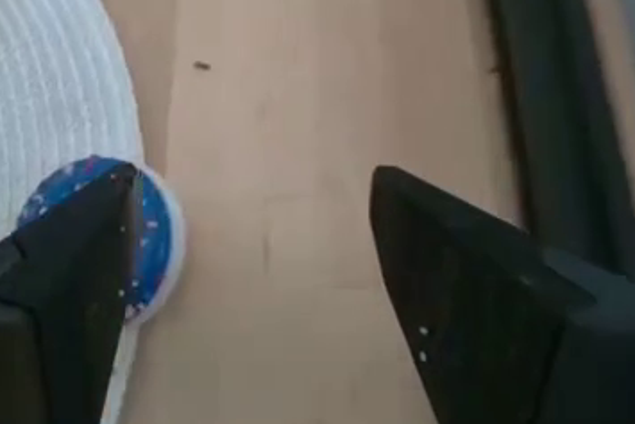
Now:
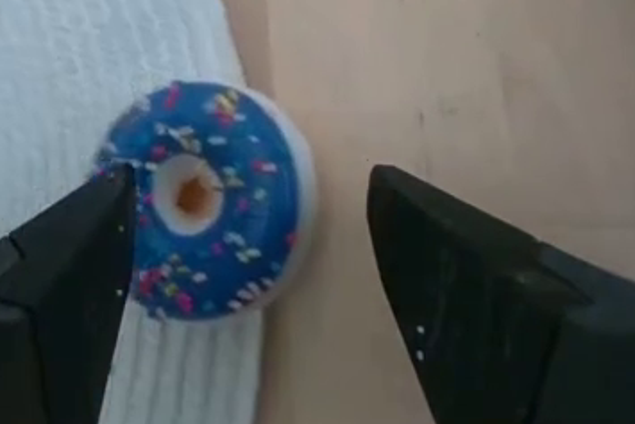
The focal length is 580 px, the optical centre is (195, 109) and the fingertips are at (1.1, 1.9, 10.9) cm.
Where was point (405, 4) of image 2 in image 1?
[264, 124]
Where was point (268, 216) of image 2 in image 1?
[147, 259]
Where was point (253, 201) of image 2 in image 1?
[139, 246]
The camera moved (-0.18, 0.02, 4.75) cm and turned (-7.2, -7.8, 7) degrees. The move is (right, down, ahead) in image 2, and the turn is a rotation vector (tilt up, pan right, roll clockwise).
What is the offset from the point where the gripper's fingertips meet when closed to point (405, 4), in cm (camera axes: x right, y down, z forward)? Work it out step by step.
Match in image 1: (264, 124)
Lens distortion: small
Without the rotation = (264, 124) rotated by (7.2, 7.8, -7) degrees = (343, 37)
Disparity in x = 343 − 405 = -62 px
Pixels from centre = 343 − 195 = 148 px
Depth = (focal length × move right − pixels from centre × move ahead) ÷ disparity = (580 × (-0.18) − 148 × 4.75) ÷ (-62) = (-104.4 − 703) ÷ (-62) = -807.4 ÷ (-62) = 13.0 cm
Right of the camera = (x − centre x) × depth ÷ focal length = (405 − 195) × 13.0 ÷ 580 = 4.7 cm
Down from the camera = (y − centre y) × depth ÷ focal length = (4 − 109) × 13.0 ÷ 580 = -2.4 cm
Offset = (right, down, depth) − fingertips = (4.7, -2.4, 13.0) − (1.1, 1.9, 10.9) = (3.6, -4.3, 2.1) cm
Between the fingers? no
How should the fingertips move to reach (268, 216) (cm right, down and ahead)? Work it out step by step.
Match in image 1: (147, 259)
Lens distortion: small
Without the rotation = (147, 259) rotated by (7.2, 7.8, -7) degrees = (240, 183)
Disparity in y = 183 − 216 = -33 px
Pixels from centre = 183 − 109 = 74 px
Depth = (focal length × move down − pixels from centre × move ahead) ÷ disparity = (580 × 0.02 − 74 × 4.75) ÷ (-33) = (11.6 − 351.5) ÷ (-33) = -339.9 ÷ (-33) = 10.3 cm
Right of the camera = (x − centre x) × depth ÷ focal length = (268 − 195) × 10.3 ÷ 580 = 1.3 cm
Down from the camera = (y − centre y) × depth ÷ focal length = (216 − 109) × 10.3 ÷ 580 = 1.9 cm
Offset = (right, down, depth) − fingertips = (1.3, 1.9, 10.3) − (1.1, 1.9, 10.9) = (0.2, 0.0, -0.6) cm
Between the fingers? yes
